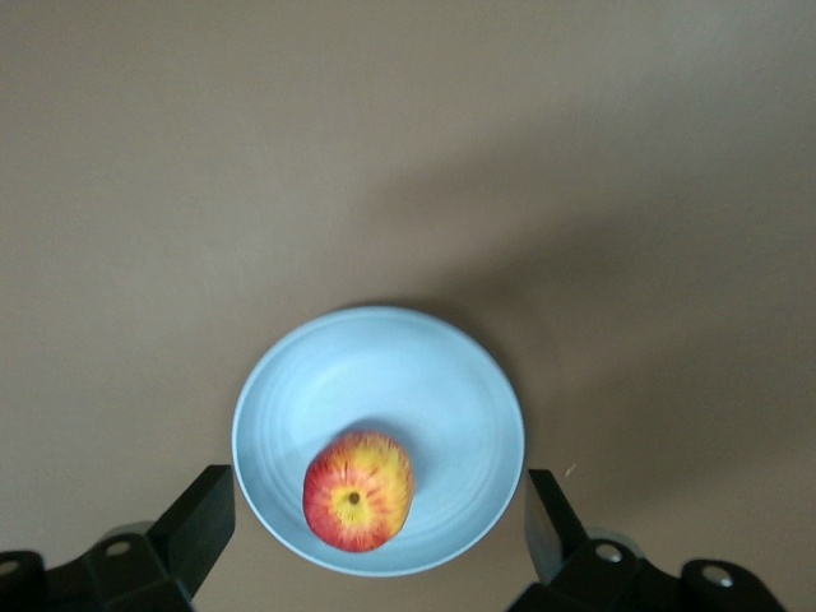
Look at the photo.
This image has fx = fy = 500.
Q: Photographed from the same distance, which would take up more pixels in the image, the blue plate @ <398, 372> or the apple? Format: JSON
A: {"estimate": "the blue plate"}
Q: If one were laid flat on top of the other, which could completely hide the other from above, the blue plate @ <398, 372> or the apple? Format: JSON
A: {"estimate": "the blue plate"}
